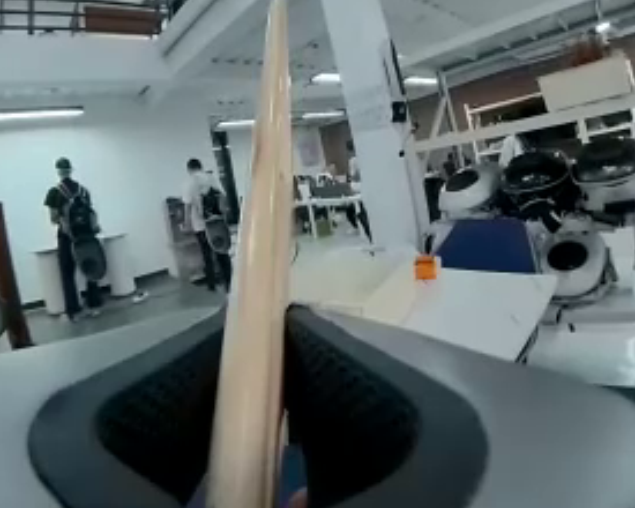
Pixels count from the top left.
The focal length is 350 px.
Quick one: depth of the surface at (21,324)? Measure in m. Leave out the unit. 2.47
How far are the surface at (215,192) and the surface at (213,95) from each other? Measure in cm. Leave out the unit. 170
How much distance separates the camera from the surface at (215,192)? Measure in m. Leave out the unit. 4.09
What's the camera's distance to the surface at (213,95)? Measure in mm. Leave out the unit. 4621
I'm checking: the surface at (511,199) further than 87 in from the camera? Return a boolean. False
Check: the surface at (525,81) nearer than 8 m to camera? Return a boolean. True
